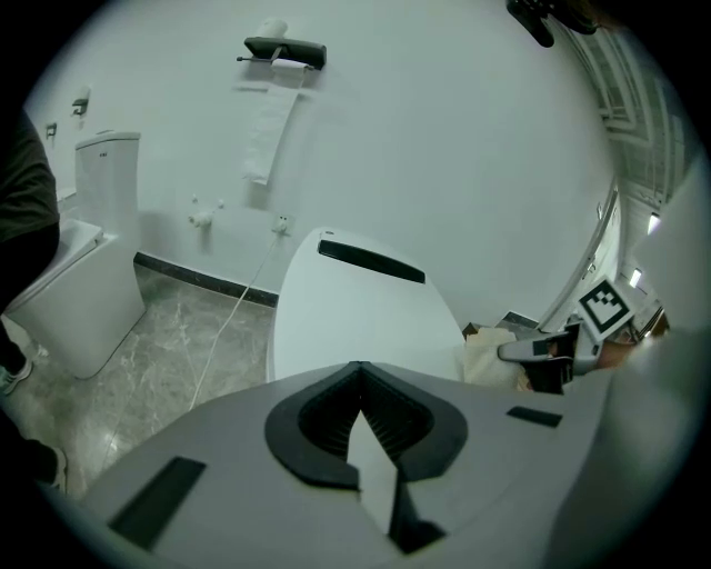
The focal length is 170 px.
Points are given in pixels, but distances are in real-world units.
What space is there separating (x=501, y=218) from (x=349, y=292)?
89.2 cm

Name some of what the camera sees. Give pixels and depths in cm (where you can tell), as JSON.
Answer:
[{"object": "paper holder", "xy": [283, 50]}, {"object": "lid", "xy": [356, 322], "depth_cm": 25.6}, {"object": "cloth", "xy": [486, 360], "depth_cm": 20.1}]

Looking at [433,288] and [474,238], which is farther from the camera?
[474,238]

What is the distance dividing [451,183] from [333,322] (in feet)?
2.32

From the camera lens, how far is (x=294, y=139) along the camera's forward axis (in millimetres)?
452

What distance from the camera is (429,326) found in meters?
0.32

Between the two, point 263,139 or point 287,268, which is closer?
point 263,139

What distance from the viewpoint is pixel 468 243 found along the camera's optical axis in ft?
2.37

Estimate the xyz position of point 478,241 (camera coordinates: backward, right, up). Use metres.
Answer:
(-0.721, 0.606, 0.211)

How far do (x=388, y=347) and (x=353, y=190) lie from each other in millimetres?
551

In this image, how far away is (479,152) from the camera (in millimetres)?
498

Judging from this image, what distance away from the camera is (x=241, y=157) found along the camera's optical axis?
1.486 ft

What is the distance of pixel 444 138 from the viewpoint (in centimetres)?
47.3

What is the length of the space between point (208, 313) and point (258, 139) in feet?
2.45

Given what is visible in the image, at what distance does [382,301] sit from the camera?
12.51 inches

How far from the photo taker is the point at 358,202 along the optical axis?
59.5cm

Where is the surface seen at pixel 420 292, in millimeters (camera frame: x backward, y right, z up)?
(-400, 157, -22)
